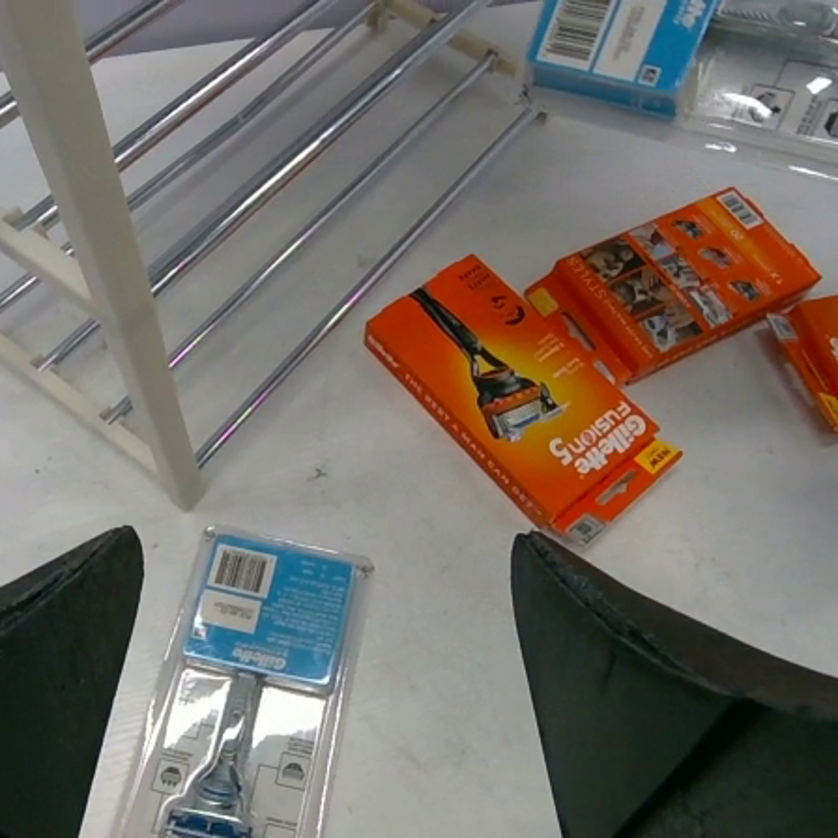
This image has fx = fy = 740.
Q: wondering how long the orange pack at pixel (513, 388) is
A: 19.2 centimeters
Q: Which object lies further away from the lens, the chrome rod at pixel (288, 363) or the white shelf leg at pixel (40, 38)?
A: the chrome rod
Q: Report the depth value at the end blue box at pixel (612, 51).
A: 30.3 centimeters
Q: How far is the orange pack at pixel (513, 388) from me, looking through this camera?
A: 46.7 centimeters
